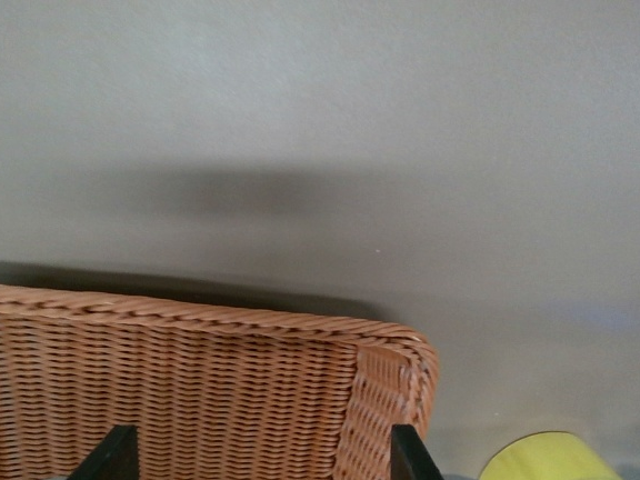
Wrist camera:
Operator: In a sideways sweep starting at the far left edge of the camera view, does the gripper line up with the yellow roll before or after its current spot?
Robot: after
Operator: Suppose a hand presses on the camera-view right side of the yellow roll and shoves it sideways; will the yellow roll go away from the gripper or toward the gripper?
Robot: toward the gripper
